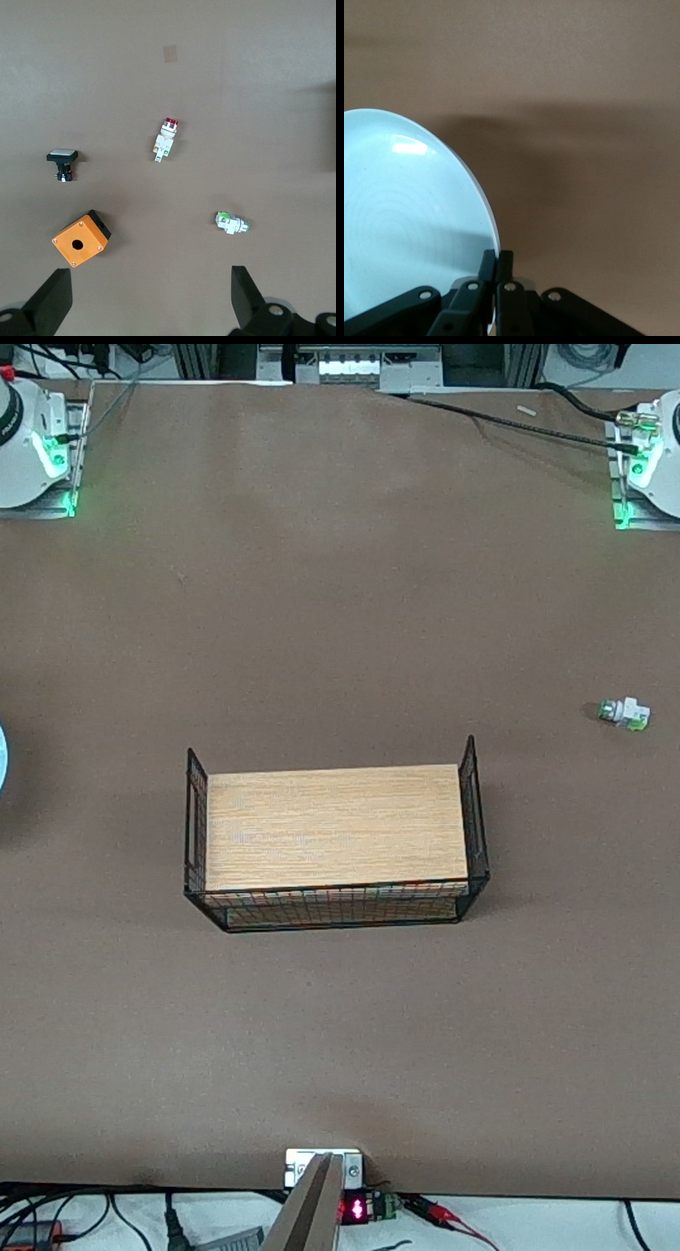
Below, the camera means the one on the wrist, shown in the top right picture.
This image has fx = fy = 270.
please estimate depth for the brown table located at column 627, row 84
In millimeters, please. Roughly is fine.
Roughly 277 millimetres.
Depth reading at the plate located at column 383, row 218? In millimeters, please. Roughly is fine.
Roughly 196 millimetres.
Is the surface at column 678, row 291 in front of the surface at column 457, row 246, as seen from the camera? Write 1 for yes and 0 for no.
0
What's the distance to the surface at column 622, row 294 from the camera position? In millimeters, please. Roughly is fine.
Roughly 360 millimetres.
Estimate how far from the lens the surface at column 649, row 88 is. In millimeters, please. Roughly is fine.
Roughly 275 millimetres.
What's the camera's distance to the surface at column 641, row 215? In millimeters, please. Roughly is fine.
Roughly 320 millimetres.
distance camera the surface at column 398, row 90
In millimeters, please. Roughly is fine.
Roughly 319 millimetres.
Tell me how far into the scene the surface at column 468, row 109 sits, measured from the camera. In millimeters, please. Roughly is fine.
Roughly 313 millimetres.
